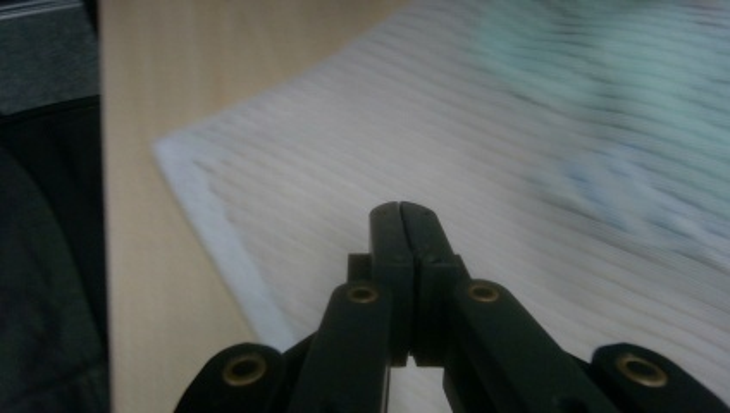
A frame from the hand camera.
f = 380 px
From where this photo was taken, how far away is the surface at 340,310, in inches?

Looks like 2.5 inches.

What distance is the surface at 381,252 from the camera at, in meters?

It's 0.078 meters away.

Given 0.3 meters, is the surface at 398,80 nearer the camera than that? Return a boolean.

true

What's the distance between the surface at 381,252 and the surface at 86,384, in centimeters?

Somewhere around 18.8 centimeters.

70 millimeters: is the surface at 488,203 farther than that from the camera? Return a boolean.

true

